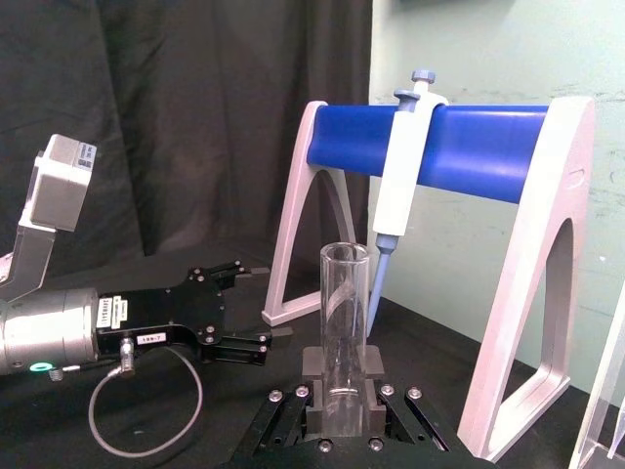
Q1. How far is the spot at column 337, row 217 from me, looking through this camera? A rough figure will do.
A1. Around 54 cm.

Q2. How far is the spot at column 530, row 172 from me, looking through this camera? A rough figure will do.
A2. Around 25 cm.

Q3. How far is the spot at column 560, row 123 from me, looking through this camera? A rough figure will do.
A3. Around 24 cm.

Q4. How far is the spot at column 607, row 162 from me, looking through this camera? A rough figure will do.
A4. Around 56 cm.

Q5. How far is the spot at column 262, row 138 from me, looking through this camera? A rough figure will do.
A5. Around 78 cm.

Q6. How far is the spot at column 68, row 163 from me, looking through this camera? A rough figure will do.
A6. Around 21 cm.

